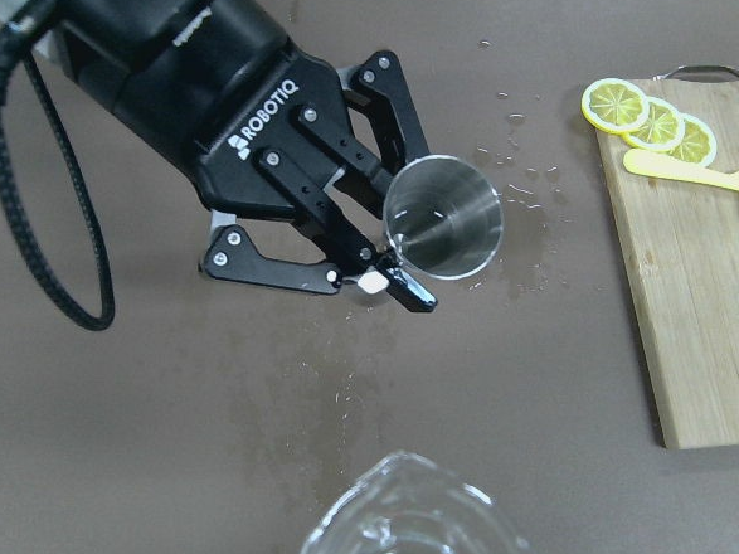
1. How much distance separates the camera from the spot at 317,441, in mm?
439 mm
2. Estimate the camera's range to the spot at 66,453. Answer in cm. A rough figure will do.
42 cm
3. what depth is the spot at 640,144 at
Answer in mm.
516 mm
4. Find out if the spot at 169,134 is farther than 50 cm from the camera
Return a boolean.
False
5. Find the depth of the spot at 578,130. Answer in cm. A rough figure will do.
54 cm
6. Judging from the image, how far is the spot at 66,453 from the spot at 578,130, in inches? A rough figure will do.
20 in
